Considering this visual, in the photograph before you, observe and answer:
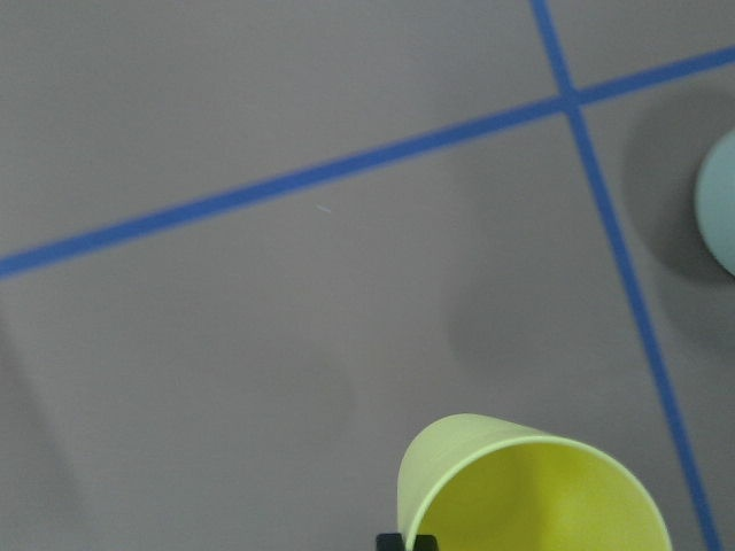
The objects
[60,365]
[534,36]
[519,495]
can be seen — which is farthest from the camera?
[534,36]

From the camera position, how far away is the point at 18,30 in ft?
0.890

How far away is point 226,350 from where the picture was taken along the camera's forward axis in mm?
286

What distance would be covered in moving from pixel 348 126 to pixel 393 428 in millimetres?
171

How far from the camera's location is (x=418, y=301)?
0.303 m

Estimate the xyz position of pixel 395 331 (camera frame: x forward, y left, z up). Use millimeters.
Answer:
(300, -16, -30)

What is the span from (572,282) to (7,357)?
310 millimetres

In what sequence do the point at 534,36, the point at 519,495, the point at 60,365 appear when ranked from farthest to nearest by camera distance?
the point at 534,36 → the point at 60,365 → the point at 519,495

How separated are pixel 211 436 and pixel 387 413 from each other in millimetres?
95

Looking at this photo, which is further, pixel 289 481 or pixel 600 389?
pixel 600 389

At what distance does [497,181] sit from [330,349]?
13.7 cm

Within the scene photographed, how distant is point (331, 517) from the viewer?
11.55 inches

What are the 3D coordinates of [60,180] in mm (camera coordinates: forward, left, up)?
(274, 158, 50)

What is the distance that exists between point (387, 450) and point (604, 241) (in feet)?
0.584

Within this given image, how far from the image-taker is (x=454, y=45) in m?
0.308

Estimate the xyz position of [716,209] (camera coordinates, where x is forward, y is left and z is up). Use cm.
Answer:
(32.4, -21.2, 4.2)

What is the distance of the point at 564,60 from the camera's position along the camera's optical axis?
319 mm

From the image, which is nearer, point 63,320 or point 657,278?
point 63,320

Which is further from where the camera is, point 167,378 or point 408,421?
point 408,421

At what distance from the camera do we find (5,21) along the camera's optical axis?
27.0cm

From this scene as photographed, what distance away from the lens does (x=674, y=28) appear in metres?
0.331

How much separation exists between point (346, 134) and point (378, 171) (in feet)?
0.088

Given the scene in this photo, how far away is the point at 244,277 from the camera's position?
0.288 meters
